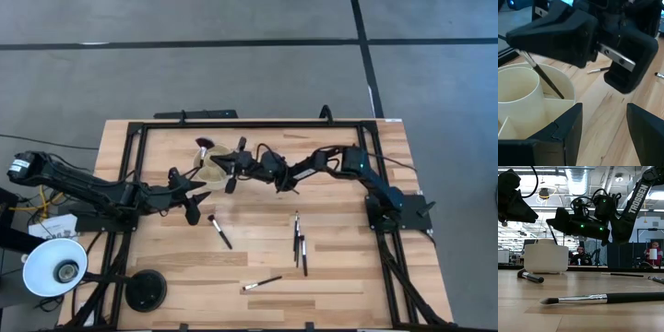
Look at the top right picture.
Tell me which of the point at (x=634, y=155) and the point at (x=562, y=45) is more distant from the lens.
point at (x=634, y=155)
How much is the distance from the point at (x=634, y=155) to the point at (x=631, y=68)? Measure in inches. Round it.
7
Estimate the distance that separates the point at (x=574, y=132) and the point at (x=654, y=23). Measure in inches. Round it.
6
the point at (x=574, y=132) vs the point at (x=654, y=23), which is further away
point at (x=654, y=23)
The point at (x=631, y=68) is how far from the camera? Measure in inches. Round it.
5
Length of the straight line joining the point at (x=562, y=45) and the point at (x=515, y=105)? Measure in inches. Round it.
3
